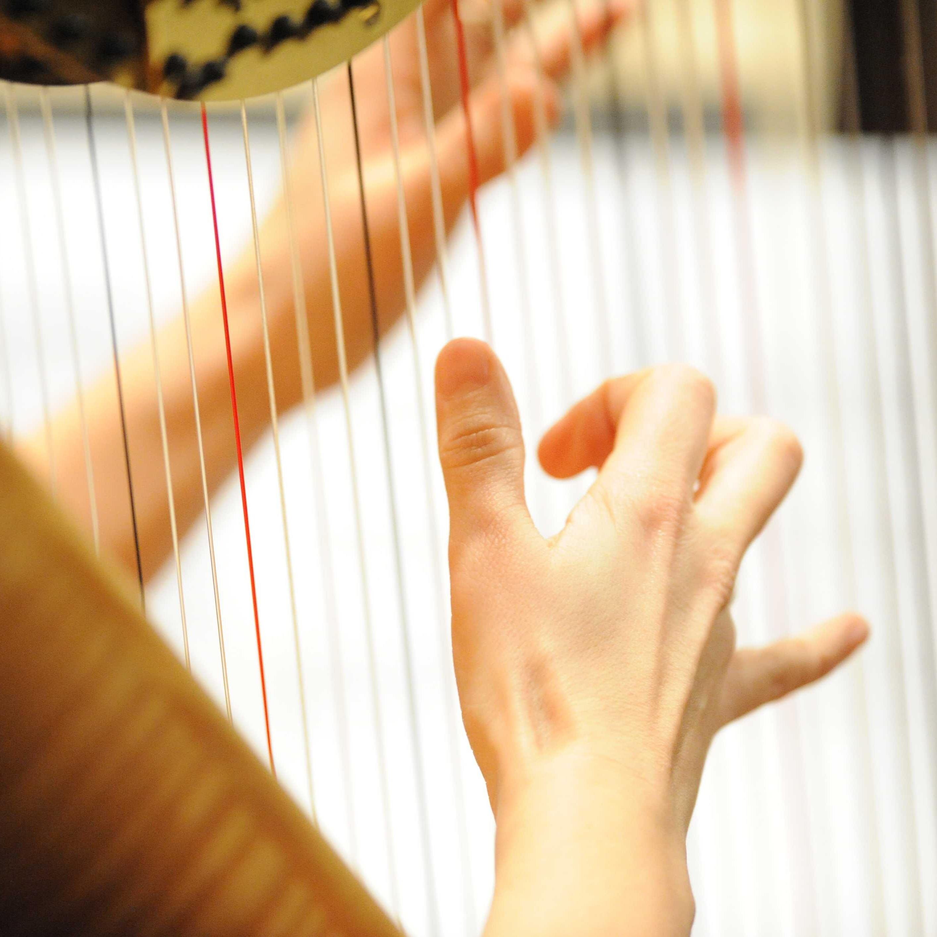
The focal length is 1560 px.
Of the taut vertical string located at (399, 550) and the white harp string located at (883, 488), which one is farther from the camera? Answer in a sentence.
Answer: Between the white harp string located at (883, 488) and the taut vertical string located at (399, 550), the object deeper in the scene is the white harp string.
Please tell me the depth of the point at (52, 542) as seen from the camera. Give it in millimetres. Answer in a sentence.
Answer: The depth of the point at (52, 542) is 373 millimetres.
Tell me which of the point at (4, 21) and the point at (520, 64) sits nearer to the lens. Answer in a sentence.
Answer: Of the point at (4, 21) and the point at (520, 64), the lower depth value goes to the point at (4, 21).
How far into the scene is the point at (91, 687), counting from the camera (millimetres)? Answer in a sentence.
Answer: The point at (91, 687) is at a depth of 374 millimetres.
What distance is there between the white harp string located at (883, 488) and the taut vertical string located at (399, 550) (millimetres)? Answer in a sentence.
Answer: The distance from the white harp string located at (883, 488) to the taut vertical string located at (399, 550) is 249 millimetres.
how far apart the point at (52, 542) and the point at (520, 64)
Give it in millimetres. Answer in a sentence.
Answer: The distance separating the point at (52, 542) and the point at (520, 64) is roughly 312 millimetres.
